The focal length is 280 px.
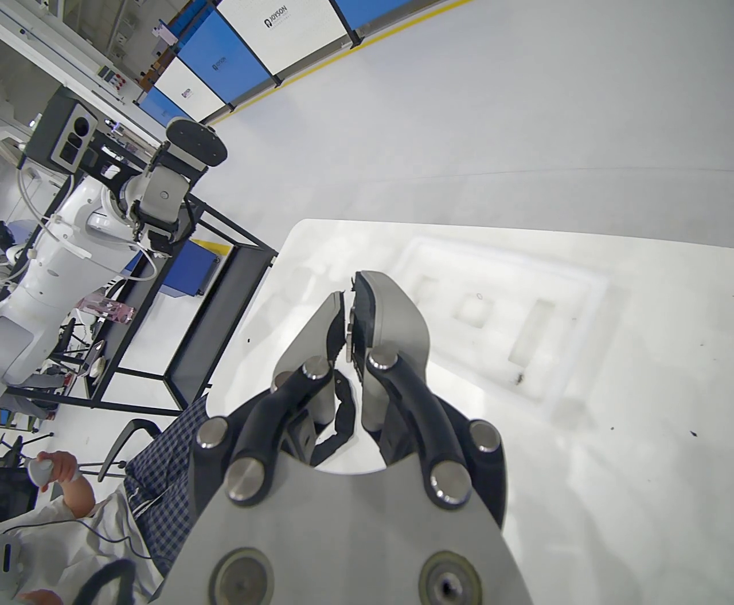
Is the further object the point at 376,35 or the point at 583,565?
the point at 376,35

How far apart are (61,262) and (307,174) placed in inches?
73.71

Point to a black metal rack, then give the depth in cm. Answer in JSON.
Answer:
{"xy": [190, 342], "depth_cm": 130.6}

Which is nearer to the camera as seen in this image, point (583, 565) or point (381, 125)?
point (583, 565)

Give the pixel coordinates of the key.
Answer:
[347,336]

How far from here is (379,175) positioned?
63.11 inches

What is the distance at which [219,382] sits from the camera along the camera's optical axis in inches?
28.68

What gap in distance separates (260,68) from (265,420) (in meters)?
4.108

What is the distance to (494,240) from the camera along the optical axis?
459 mm

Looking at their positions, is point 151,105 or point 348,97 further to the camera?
point 151,105

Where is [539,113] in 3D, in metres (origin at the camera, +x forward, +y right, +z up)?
(1.204, 0.848, 0.824)

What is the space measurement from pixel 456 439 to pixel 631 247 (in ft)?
1.556

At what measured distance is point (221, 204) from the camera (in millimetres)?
2673

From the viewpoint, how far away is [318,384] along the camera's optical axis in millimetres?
82

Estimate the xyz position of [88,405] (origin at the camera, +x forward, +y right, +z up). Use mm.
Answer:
(845, -887, -384)

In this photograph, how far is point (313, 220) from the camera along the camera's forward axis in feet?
2.560

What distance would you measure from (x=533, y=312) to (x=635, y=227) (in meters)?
0.859

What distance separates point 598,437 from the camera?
0.305 m

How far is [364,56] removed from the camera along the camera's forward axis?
7.816 feet
